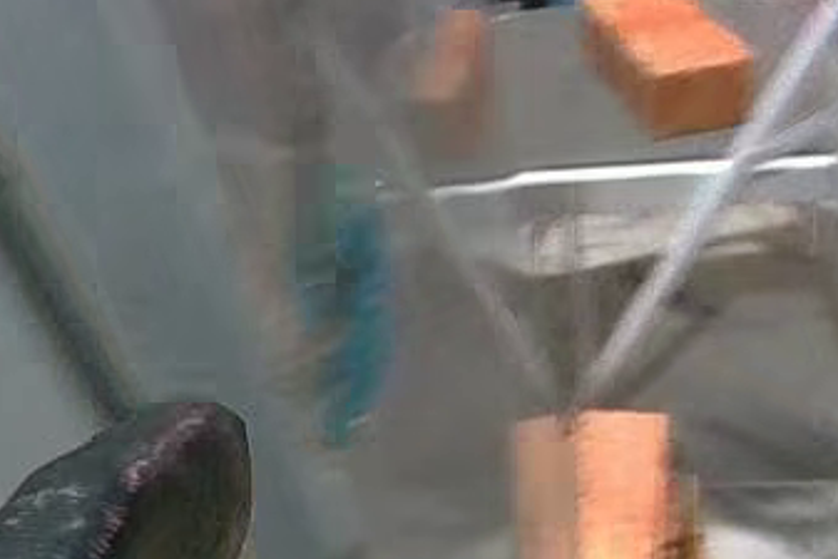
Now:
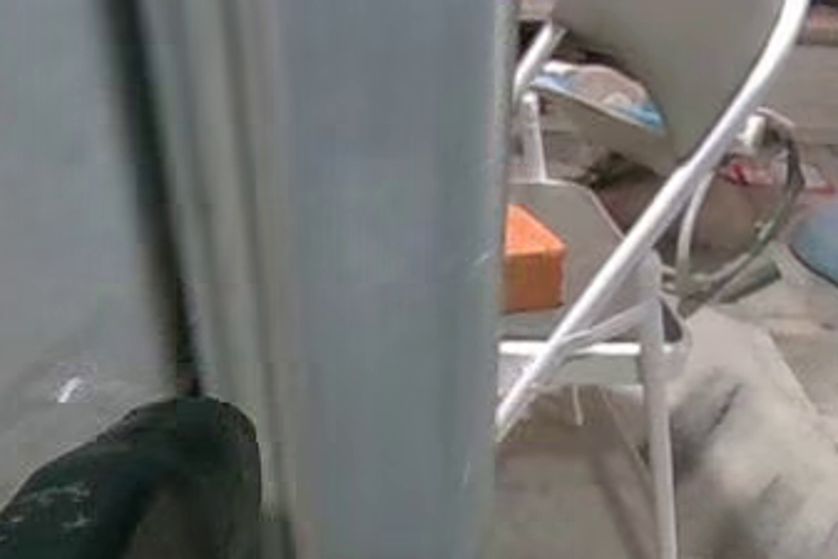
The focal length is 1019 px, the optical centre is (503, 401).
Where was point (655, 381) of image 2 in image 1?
out of view
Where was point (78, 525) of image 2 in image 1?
on the gripper
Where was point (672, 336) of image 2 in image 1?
out of view
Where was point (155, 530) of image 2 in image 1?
on the gripper
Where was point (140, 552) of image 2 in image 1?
on the gripper
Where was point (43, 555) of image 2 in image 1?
on the gripper
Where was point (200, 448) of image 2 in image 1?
on the gripper
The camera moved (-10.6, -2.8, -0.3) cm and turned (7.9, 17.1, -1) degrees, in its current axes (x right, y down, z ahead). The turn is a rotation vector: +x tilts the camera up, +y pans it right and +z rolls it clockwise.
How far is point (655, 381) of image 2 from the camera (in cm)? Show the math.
In image 1: out of view, so can't triangulate
Depth by eye ≈ 90.7 cm
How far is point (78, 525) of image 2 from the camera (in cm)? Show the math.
In image 1: it moves with the camera, so can't triangulate
Depth by eye ≈ 7.0 cm
